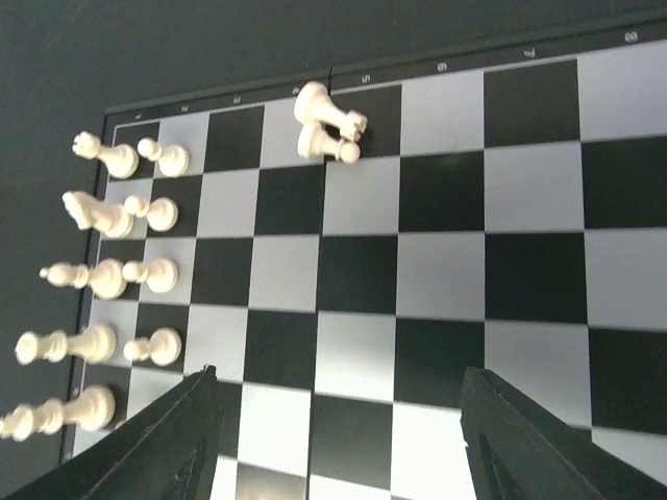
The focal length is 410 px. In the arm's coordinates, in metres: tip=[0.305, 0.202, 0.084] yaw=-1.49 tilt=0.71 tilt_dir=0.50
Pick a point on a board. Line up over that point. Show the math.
Board: at (492, 234)
Where the gripper would land: (393, 368)
Gap right in the picture ≈ 0.037 m
Gap up in the picture ≈ 0.047 m
Picture right, in the arm's axes = (cos(yaw), sin(yaw)) = (cos(-1.49), sin(-1.49)) = (0.081, -0.997)
Picture up, in the arm's axes = (-sin(yaw), cos(yaw)) = (0.997, 0.081)
Move = gap right × picture right + gap up × picture up = 0.037 × (0.081, -0.997) + 0.047 × (0.997, 0.081) = (0.050, -0.033) m
Goal = tip + move = (0.305, 0.202) + (0.050, -0.033) = (0.355, 0.169) m
Length of the move = √(0.050² + (-0.033)²) = 0.060 m
Lined up before the move (within 0.02 m)? 0.060 ≥ 0.02, so no
